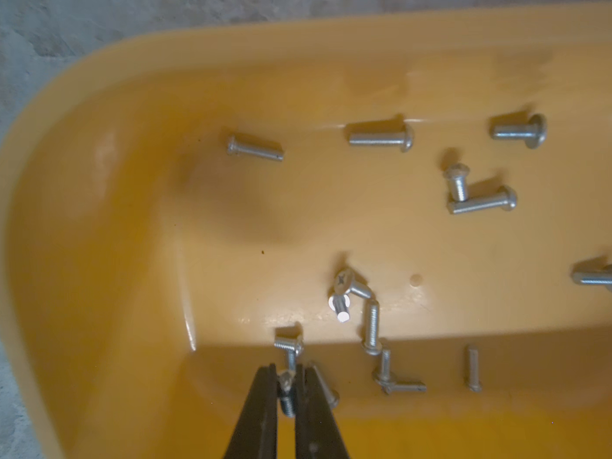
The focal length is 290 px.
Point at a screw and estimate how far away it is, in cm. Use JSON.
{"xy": [238, 147], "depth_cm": 10.9}
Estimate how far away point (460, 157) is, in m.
0.112
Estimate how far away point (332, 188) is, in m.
0.116
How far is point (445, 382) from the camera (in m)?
0.144
